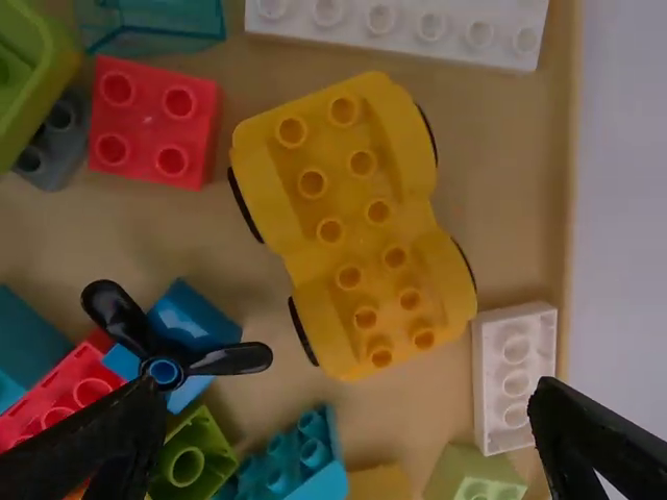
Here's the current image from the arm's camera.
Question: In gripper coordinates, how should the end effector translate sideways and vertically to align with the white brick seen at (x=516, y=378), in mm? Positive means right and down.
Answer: [72, 49]

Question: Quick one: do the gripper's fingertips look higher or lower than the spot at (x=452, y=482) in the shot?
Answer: higher

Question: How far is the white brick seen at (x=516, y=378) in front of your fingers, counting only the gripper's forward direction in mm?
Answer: 59

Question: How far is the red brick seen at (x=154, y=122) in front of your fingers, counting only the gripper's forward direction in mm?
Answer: 50

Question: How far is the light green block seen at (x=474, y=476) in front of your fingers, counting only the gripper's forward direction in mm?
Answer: 43

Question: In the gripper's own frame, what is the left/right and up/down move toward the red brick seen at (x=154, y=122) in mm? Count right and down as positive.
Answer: [-54, -56]

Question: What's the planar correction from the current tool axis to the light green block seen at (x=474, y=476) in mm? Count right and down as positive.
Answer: [56, 88]

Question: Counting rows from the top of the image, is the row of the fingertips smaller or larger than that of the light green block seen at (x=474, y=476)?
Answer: smaller

